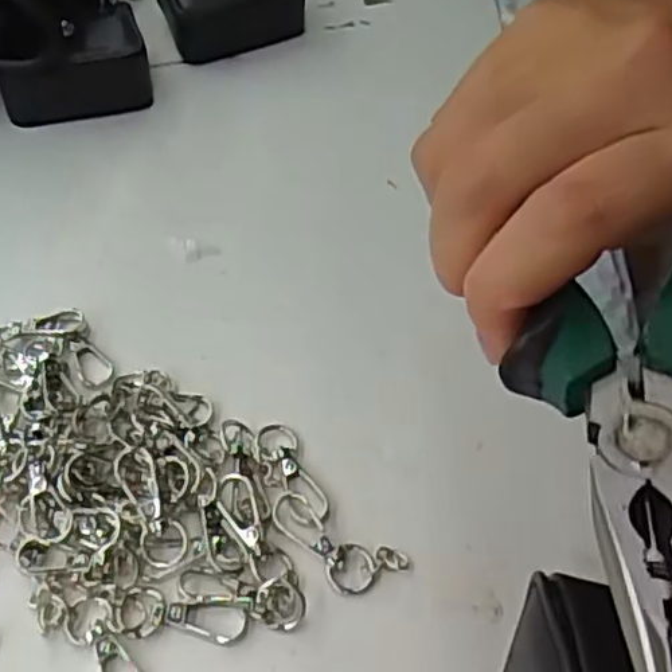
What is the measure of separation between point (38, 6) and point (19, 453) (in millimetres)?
217

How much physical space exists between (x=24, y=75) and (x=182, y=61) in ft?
0.321

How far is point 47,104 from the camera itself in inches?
16.10

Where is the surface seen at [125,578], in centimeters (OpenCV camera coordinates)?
(-6.7, 7.7, 26.8)

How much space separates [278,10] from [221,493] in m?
0.292

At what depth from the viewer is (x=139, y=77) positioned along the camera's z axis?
1.380 feet

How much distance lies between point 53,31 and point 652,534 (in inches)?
13.62

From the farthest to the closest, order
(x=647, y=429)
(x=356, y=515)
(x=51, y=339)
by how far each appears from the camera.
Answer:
(x=51, y=339) > (x=356, y=515) > (x=647, y=429)

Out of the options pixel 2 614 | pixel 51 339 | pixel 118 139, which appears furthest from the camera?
pixel 118 139

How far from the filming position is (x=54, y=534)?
10.73 inches

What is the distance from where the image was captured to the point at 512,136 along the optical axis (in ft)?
0.617

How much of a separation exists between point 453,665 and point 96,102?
1.021 ft

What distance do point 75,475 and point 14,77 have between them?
22.1 centimetres

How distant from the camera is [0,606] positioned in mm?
262

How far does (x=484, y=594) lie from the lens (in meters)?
0.273

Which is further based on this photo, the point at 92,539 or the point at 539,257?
the point at 92,539

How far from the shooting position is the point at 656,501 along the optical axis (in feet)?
0.516

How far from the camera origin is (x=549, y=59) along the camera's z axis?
19.5 cm

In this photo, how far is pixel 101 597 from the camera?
0.263m

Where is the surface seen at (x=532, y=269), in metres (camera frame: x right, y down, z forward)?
(0.040, -0.014, 0.174)

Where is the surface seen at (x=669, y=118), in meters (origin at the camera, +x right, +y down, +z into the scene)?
(0.068, -0.045, 0.176)

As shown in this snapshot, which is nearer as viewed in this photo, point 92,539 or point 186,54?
point 92,539

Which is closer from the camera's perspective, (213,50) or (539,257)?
(539,257)
